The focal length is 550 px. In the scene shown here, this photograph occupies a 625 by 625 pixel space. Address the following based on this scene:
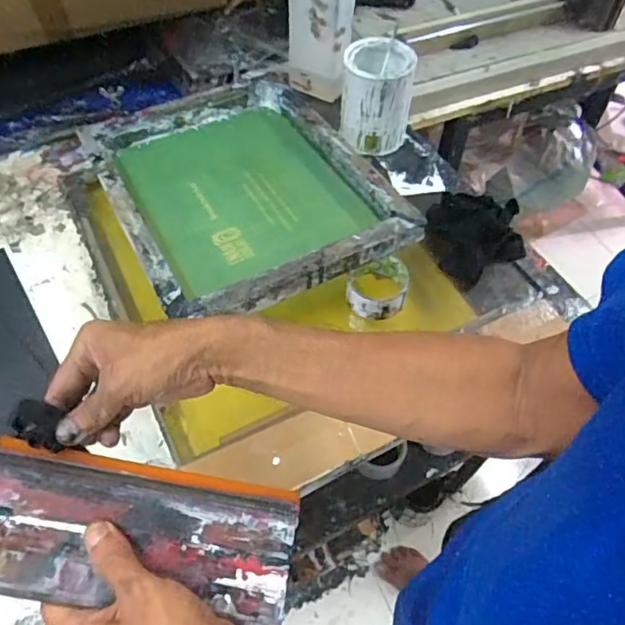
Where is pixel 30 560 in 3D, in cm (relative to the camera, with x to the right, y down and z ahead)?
(-17.6, 15.5, 34.3)

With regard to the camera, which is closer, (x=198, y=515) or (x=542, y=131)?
(x=198, y=515)

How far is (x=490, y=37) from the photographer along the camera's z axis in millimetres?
1058

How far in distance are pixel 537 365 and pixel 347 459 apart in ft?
1.012

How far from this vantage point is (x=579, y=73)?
113.2 cm

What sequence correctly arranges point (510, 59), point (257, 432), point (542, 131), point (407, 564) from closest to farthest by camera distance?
1. point (257, 432)
2. point (510, 59)
3. point (407, 564)
4. point (542, 131)

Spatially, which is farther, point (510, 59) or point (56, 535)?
point (510, 59)

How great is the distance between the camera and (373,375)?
383 mm

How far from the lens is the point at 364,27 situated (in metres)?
1.121

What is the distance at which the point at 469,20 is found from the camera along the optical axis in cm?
104.0

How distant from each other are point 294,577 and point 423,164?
94.7 centimetres

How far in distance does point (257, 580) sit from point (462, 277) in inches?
20.98

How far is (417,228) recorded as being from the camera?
71.9cm

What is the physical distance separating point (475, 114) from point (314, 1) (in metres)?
0.418

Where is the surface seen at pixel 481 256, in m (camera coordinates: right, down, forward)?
(0.240, -0.080, 0.776)

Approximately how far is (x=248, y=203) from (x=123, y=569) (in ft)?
1.868

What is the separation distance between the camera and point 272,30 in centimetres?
111.0

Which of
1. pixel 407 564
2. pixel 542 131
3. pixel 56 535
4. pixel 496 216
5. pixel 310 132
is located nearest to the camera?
pixel 56 535

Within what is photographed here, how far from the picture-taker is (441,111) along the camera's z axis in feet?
3.500

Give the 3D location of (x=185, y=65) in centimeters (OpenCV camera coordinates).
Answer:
(-25.8, -50.1, 111.2)

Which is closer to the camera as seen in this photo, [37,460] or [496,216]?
[37,460]

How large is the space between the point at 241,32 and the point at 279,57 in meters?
0.089

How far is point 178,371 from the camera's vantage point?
368 mm
